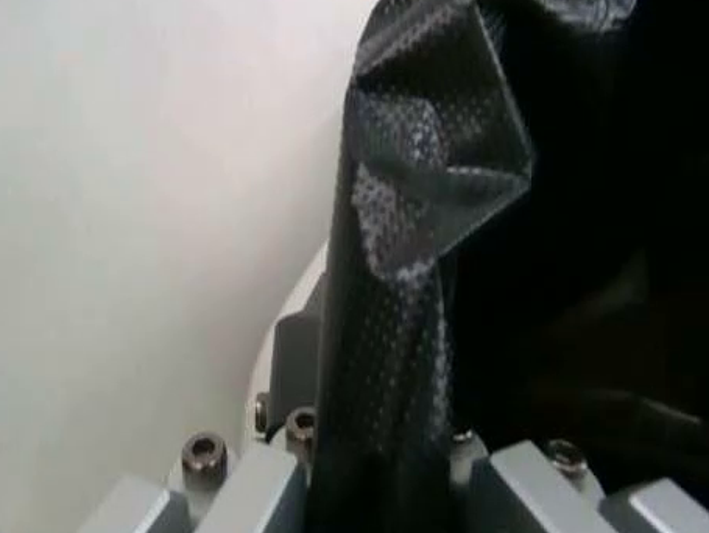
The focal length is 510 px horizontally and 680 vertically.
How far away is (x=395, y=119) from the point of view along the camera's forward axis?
9.2 cm

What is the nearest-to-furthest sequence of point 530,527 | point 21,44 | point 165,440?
1. point 530,527
2. point 21,44
3. point 165,440

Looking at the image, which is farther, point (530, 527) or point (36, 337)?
point (36, 337)

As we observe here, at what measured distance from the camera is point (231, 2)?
0.309m

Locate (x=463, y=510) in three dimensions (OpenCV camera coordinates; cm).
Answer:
(2.0, 3.4, 9.4)

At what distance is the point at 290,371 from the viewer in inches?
4.79

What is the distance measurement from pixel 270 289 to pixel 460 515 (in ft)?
0.997

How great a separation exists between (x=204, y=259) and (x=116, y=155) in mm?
81

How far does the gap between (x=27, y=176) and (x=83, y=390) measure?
0.124 m

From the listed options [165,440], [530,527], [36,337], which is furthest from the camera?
[165,440]

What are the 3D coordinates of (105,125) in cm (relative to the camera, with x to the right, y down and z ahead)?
(-15.3, -6.5, 29.9)

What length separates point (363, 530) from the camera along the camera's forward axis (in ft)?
0.289

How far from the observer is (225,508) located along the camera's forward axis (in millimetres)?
75

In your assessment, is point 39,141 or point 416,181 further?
point 39,141

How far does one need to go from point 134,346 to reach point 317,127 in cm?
17.8

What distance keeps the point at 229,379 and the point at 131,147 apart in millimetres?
159

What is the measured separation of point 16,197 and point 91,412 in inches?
5.22

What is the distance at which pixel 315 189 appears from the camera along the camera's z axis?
0.374m

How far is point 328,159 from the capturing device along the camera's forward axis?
0.371m

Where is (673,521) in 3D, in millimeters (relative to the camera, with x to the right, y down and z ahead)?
(47, 28, 78)

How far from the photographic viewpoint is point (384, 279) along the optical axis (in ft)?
0.278

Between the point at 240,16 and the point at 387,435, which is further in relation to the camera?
the point at 240,16

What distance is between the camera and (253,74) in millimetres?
329
